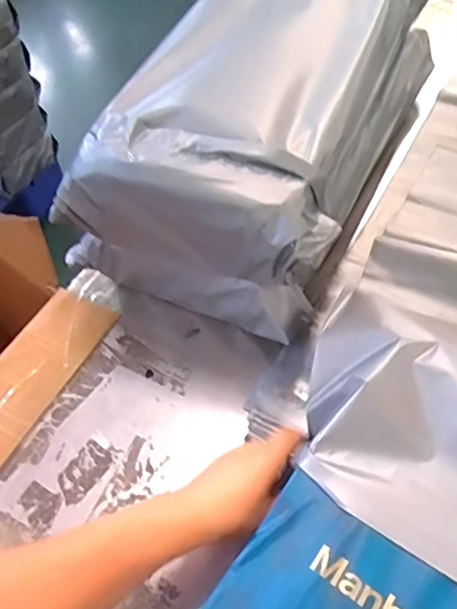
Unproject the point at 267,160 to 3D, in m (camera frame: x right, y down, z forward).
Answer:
(0.035, -0.128, 0.499)

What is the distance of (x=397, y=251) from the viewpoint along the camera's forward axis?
0.631 metres

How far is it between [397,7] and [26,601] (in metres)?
0.724

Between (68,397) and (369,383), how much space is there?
0.324m

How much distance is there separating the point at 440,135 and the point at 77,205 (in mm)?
533

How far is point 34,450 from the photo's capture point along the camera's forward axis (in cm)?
57.6

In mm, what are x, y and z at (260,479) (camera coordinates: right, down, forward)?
(24, 135, 444)

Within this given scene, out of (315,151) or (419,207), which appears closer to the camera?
(315,151)

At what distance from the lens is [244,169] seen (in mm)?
498

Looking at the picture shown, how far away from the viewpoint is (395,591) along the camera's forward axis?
1.255 ft

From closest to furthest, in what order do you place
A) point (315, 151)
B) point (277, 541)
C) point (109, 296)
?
point (277, 541) → point (315, 151) → point (109, 296)

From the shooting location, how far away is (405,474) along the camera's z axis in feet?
1.407

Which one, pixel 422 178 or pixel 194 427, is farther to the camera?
pixel 422 178

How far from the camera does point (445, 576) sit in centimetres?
38.6

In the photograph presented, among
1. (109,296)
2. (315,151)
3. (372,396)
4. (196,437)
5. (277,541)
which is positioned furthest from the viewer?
(109,296)

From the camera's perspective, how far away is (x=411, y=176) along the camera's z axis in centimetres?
76.2

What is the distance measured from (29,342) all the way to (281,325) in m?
0.288

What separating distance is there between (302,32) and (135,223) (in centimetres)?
28.3

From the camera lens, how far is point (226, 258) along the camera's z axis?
0.543 meters

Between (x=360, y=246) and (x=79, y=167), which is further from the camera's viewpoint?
(x=360, y=246)

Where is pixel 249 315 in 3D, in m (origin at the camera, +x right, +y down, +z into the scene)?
(0.023, 0.011, 0.602)

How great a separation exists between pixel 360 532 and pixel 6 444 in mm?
362

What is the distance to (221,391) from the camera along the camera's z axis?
0.630 metres
